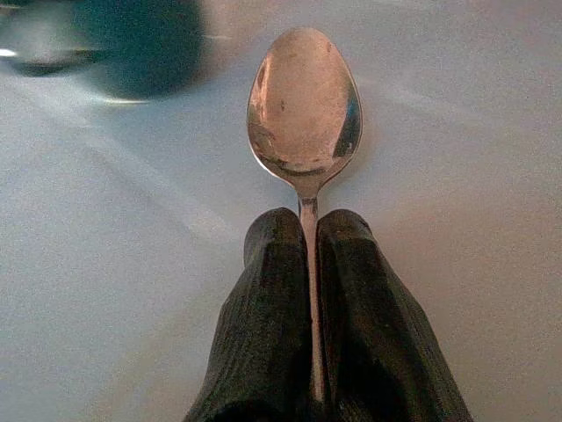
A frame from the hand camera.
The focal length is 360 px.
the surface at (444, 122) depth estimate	13.5 centimetres
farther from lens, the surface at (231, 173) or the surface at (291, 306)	the surface at (231, 173)
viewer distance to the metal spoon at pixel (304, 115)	12.2 centimetres
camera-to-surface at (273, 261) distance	7.0 centimetres
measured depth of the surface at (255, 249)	7.8 centimetres
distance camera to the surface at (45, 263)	11.7 centimetres
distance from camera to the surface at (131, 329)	9.9 centimetres
